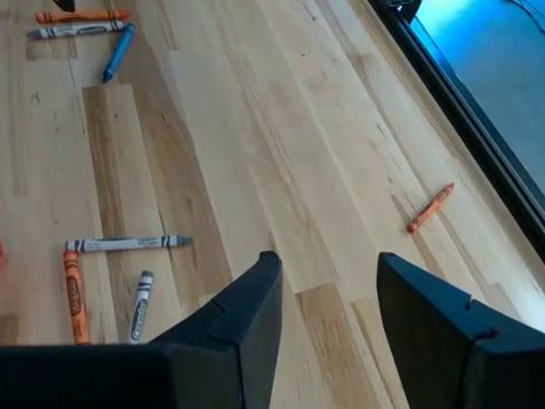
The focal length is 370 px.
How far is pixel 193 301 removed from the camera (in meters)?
0.285

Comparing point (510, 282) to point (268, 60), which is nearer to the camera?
point (510, 282)

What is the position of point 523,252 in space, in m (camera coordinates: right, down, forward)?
(0.269, 0.052, 0.370)

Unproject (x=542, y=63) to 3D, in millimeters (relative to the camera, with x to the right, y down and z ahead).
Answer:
(1823, -957, 2329)

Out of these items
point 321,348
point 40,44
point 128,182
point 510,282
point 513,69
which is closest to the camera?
point 321,348

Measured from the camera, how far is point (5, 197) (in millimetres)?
299

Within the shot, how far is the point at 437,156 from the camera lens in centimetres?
41.8

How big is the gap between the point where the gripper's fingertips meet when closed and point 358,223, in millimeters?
250

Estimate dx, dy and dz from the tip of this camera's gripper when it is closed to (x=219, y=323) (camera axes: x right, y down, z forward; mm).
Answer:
(-28, 2, -43)

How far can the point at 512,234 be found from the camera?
380 millimetres

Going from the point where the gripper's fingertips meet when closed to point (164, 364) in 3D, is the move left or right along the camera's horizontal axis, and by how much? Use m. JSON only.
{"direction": "left", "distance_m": 0.029}

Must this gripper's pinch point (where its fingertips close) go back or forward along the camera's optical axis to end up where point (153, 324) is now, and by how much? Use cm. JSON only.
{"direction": "forward", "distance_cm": 16.5}

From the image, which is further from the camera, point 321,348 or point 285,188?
point 285,188

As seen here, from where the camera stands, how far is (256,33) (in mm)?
463

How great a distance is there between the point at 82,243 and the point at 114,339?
7.6cm

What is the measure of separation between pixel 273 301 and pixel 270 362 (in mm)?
14

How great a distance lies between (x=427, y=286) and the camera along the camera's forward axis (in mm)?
78

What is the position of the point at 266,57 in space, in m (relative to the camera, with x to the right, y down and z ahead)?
(-0.007, -0.177, 0.444)

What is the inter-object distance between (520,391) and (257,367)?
4.3 cm

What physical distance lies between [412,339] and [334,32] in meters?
0.501

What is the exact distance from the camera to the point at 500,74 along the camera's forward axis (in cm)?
216.0

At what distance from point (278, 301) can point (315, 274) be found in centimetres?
23.1

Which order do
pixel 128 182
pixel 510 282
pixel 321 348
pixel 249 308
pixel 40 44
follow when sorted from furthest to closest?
1. pixel 40 44
2. pixel 510 282
3. pixel 128 182
4. pixel 321 348
5. pixel 249 308

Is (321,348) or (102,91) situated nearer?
(321,348)

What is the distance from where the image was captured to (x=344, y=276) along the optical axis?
319 millimetres

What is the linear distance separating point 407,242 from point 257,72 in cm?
25.4

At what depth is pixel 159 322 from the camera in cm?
27.4
